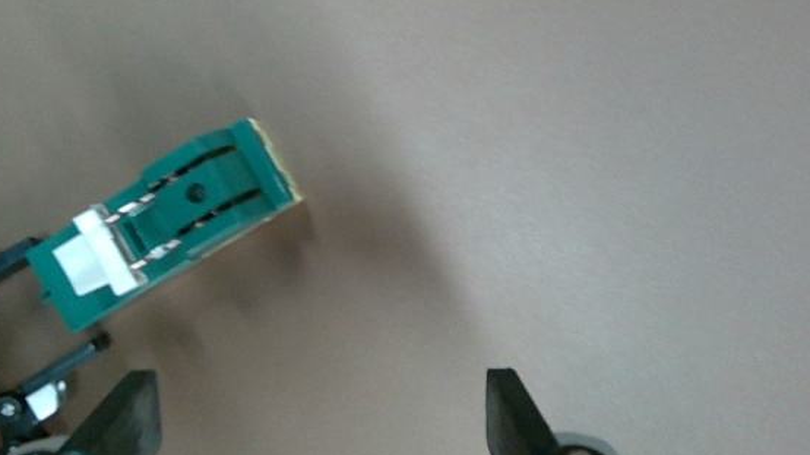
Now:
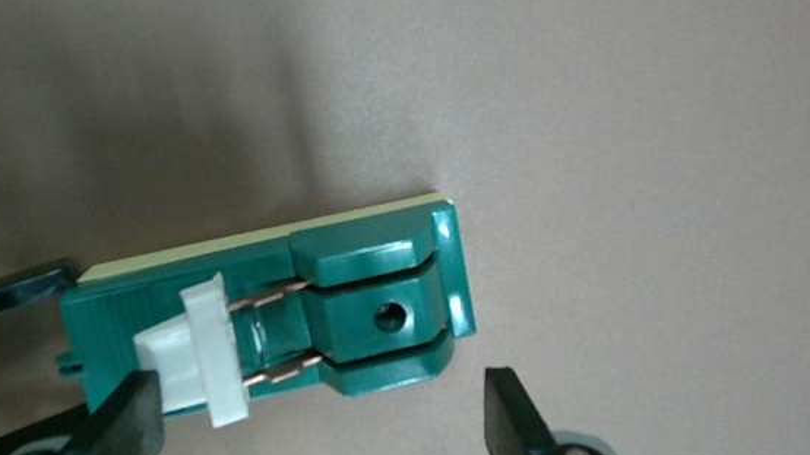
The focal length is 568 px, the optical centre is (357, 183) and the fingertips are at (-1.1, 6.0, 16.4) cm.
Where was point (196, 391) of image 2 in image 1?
[99, 276]
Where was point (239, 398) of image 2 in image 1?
[128, 275]
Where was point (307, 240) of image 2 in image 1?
[152, 167]
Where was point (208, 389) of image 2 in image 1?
[106, 274]
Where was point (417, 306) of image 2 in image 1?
[210, 179]
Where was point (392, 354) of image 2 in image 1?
[207, 216]
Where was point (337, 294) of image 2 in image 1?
[161, 190]
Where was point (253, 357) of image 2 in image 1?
[140, 252]
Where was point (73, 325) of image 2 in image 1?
[38, 266]
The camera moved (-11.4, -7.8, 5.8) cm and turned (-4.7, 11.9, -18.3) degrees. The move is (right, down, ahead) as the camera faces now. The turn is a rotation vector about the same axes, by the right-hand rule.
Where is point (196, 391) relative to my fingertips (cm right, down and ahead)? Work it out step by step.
In image 1: (99, 276)
Lens distortion: small
With the camera's turn undone = (99, 276) rotated by (4.7, -11.9, 18.3) degrees = (-69, 122)
Shift in y = 122 − 391 = -269 px
Pixels from centre = 122 − 183 = -61 px
Depth = (focal length × move down − pixels from centre × move ahead) / shift = (568 × (-7.8) − (-61) × 5.8) / (-269) = (-4430.4 − (-353.8)) / (-269) = -4076.6 / (-269) = 15.2 cm
Right of the camera = (x − centre x) × depth / focal length = (196 − 357) × 15.2 / 568 = -4.3 cm
Down from the camera = (y − centre y) × depth / focal length = (391 − 183) × 15.2 / 568 = 5.6 cm
From the fingertips = (right, down, depth) − fingertips = (-4.3, 5.6, 15.2) − (-1.1, 6.0, 16.4) = (-3.2, -0.4, -1.2) cm
Would closing now pinch that exact spot? maybe
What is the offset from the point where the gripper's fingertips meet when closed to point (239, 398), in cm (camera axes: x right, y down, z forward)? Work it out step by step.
In image 1: (128, 275)
Lens distortion: small
With the camera's turn undone = (128, 275) rotated by (4.7, -11.9, 18.3) degrees = (-33, 131)
Shift in x = -33 − 239 = -272 px
Pixels from centre = -33 − 357 = -390 px
Depth = (focal length × move right − pixels from centre × move ahead) / shift = (568 × (-11.4) − (-390) × 5.8) / (-272) = (-6475.2 − (-2262)) / (-272) = -4213.2 / (-272) = 15.5 cm
Right of the camera = (x − centre x) × depth / focal length = (239 − 357) × 15.5 / 568 = -3.2 cm
Down from the camera = (y − centre y) × depth / focal length = (398 − 183) × 15.5 / 568 = 5.9 cm
From the fingertips = (right, down, depth) − fingertips = (-3.2, 5.9, 15.5) − (-1.1, 6.0, 16.4) = (-2.1, -0.1, -0.9) cm
Would closing now pinch that exact spot? maybe
